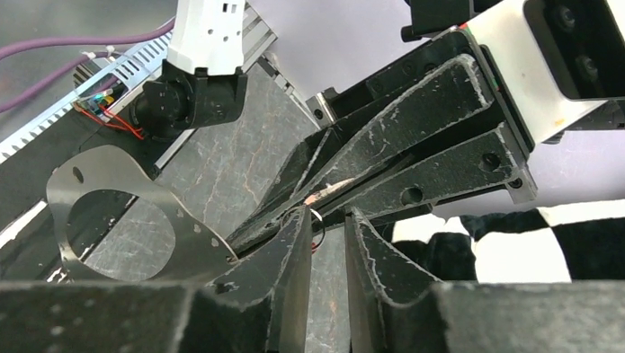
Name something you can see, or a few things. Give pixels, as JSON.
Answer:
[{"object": "small wire ring", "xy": [316, 220]}]

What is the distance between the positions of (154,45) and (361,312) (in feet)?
1.805

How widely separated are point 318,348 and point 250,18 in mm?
557

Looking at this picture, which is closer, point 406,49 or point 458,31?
point 458,31

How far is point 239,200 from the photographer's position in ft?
1.842

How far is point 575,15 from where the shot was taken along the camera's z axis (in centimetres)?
11.7

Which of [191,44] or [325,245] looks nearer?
[191,44]

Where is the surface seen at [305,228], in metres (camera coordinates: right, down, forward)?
(-0.002, 0.017, 0.124)

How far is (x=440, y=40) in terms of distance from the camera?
0.148 metres

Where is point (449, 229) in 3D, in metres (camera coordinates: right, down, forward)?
(0.229, 0.089, 0.639)

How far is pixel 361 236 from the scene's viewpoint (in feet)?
0.361

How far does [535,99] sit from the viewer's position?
148 millimetres

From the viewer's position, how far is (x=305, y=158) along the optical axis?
7.73 inches

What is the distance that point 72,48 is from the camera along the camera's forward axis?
46.0cm

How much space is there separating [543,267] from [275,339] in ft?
2.050

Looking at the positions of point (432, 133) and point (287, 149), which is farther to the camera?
point (287, 149)

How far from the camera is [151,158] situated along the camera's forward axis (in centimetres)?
48.5

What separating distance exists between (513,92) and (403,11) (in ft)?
1.678
